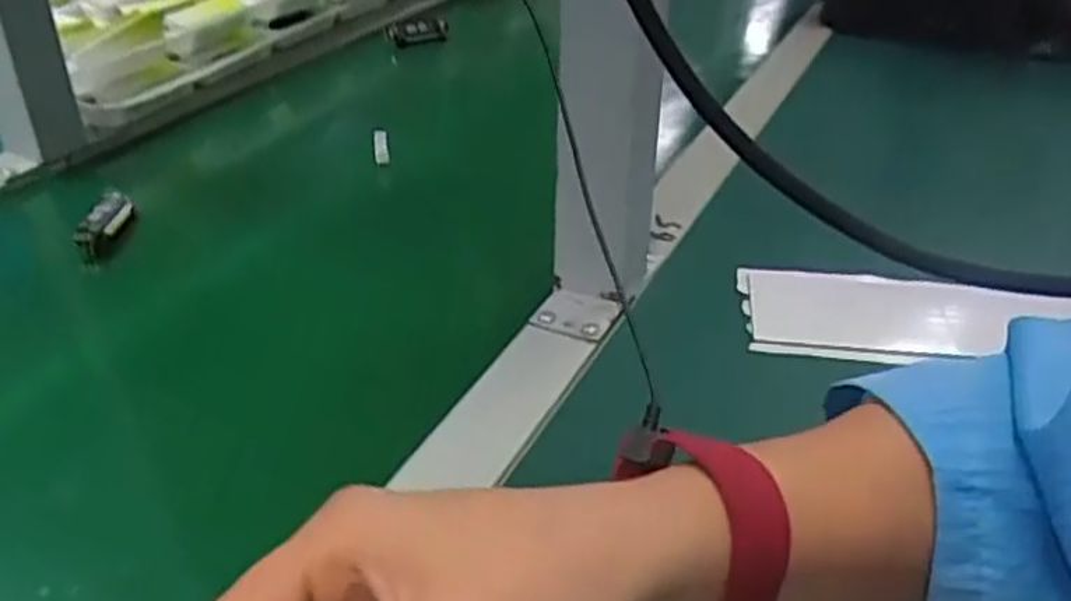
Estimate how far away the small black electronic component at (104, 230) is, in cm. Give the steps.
Endpoints: (128, 196), (81, 254)
Real span ≈ 4.7 cm
Apparent span = sqrt((128 - 81)^2 + (254 - 196)^2) = 75 px
Focal length ≈ 880 px
Distance = focal length * real span / apparent span = 880 * 4.7 / 75 = 55.1 cm
